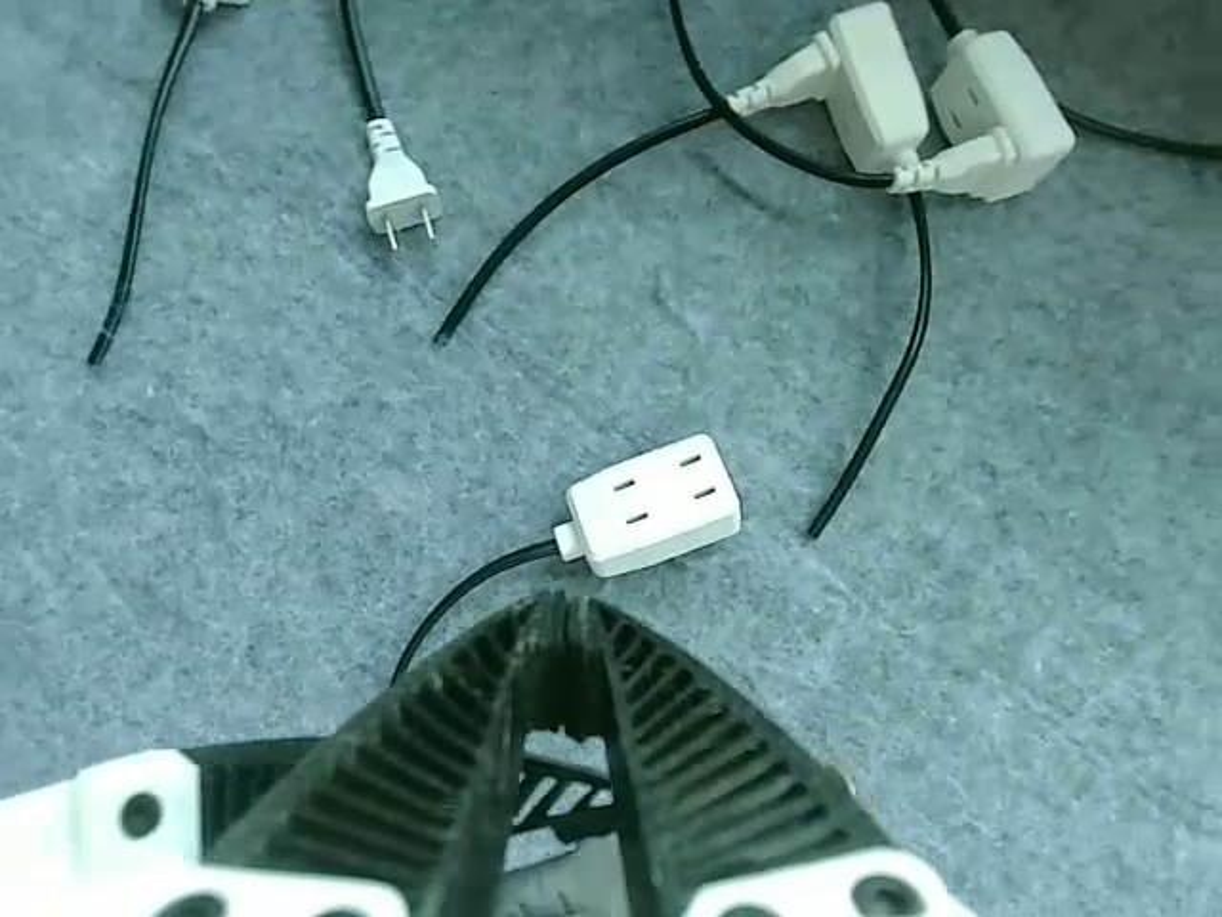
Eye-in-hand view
Question: To swap the places of the white triple outlet socket and the loose plug, which way in the image must the white triple outlet socket move, right or left? Answer in JSON.
Answer: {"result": "left"}

Question: Which side of the loose plug do I nudge, left or right, so it ends up closer to the middle of the image? Answer in JSON.
Answer: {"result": "left"}

